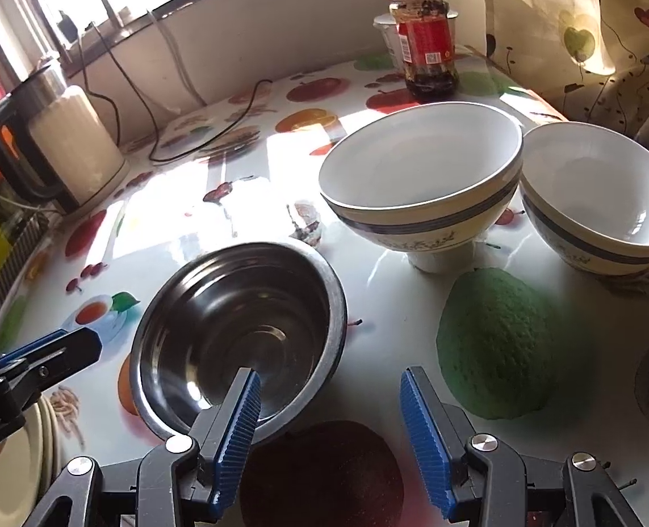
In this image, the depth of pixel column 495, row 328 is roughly 16.9cm.
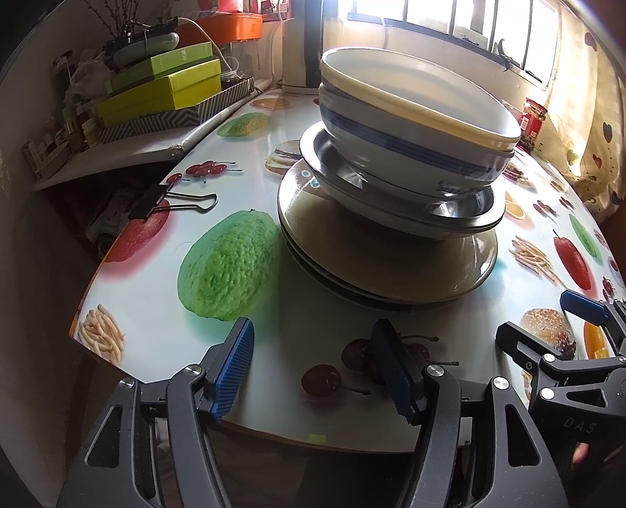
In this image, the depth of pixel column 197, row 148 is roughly 25.4cm.
